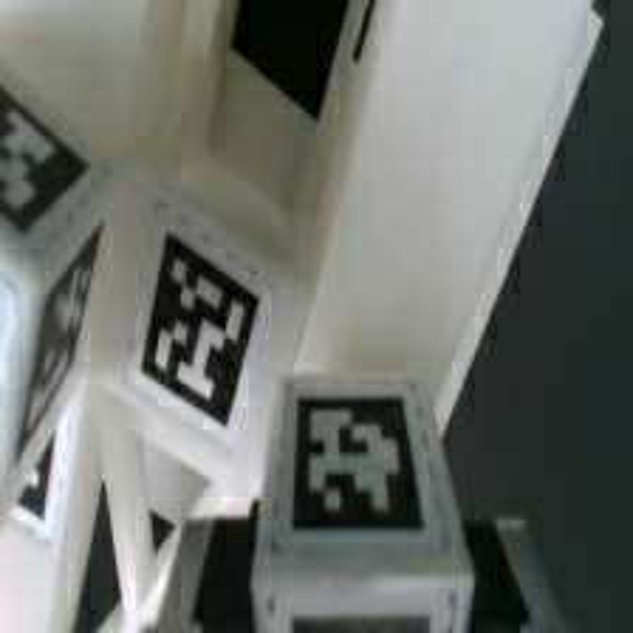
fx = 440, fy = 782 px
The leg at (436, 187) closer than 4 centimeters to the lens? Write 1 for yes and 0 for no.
0
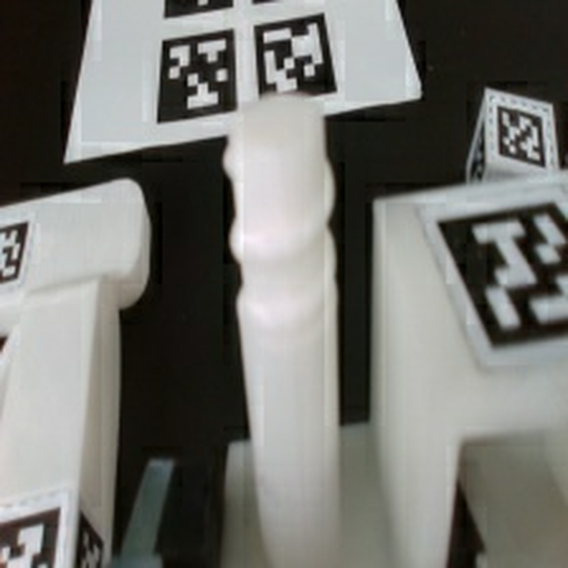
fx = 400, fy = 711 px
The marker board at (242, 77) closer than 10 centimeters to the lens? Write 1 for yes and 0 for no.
0
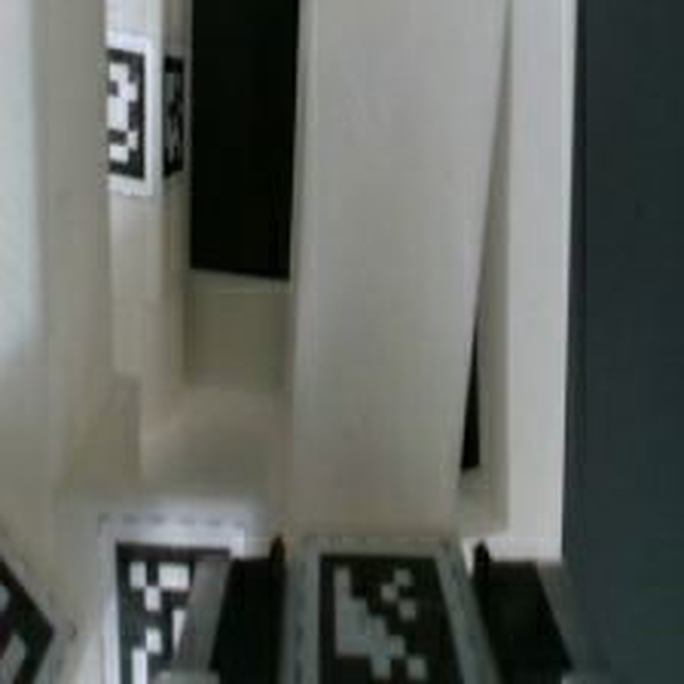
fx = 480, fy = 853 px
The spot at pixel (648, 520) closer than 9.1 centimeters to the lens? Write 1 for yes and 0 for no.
0
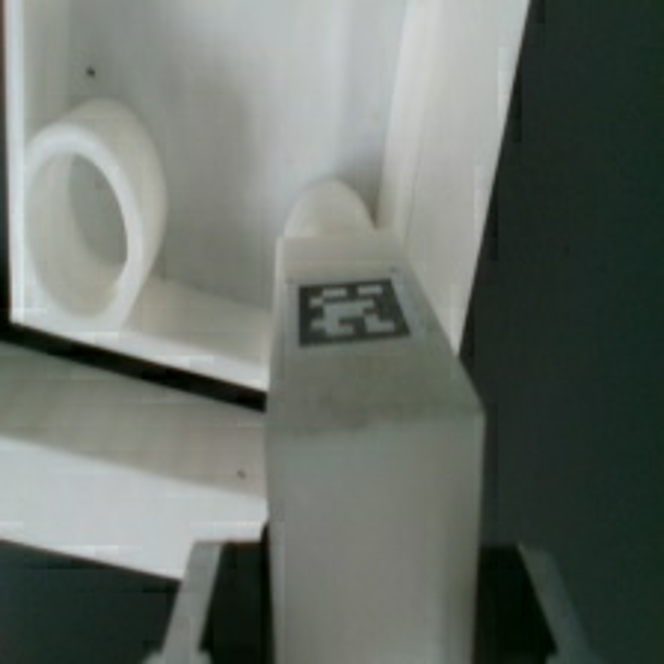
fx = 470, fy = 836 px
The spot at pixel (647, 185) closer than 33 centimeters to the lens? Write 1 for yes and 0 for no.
1
